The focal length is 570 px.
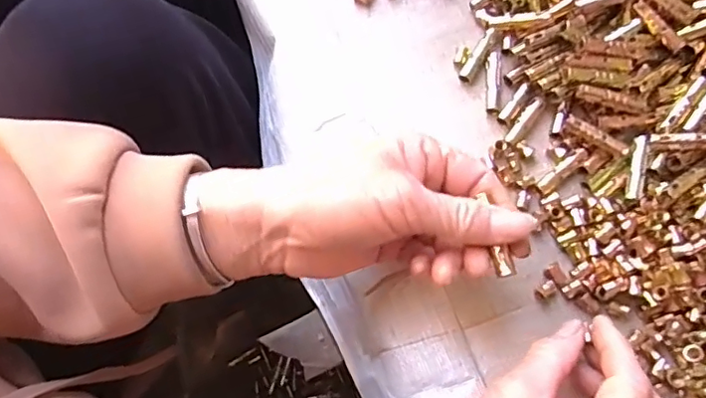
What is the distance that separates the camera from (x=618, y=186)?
1.104ft

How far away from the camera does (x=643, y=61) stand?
34.9 centimetres

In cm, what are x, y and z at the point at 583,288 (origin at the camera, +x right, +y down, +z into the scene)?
(12.9, 5.0, 32.1)

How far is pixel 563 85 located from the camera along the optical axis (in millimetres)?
342

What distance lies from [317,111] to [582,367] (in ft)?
0.691

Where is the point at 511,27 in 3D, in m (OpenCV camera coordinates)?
(0.100, -0.108, 0.361)

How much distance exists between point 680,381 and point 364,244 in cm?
18.8

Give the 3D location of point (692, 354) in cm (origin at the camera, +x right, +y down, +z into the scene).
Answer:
(18.1, 8.3, 30.5)

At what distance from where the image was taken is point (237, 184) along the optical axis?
27.4 cm

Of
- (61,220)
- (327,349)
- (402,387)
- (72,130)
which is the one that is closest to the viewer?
(61,220)

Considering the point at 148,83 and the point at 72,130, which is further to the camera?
the point at 148,83

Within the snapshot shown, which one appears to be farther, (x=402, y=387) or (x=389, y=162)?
(x=402, y=387)

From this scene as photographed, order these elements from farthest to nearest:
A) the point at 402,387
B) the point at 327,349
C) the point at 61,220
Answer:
1. the point at 327,349
2. the point at 402,387
3. the point at 61,220

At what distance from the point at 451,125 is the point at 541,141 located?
0.055 m

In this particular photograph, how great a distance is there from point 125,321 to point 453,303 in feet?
0.579

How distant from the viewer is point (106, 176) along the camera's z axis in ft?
0.905

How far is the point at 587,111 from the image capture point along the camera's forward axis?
1.153ft

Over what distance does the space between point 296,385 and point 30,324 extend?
1.177ft

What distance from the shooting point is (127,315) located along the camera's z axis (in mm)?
284

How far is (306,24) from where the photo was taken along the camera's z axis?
375 millimetres

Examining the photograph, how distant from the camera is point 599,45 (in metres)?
0.338

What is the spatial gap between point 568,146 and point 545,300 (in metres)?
0.094

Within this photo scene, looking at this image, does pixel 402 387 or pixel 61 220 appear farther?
pixel 402 387
